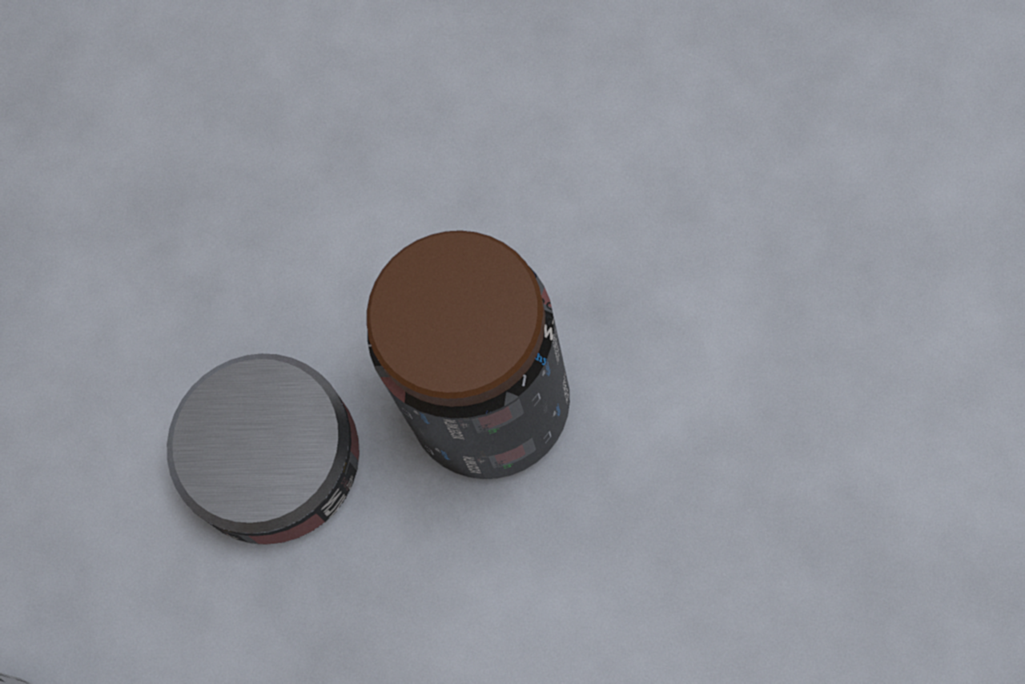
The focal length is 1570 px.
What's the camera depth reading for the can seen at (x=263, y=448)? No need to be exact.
28 inches
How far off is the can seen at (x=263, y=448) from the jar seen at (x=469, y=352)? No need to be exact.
6 inches
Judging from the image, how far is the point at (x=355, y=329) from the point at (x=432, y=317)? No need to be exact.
6 inches
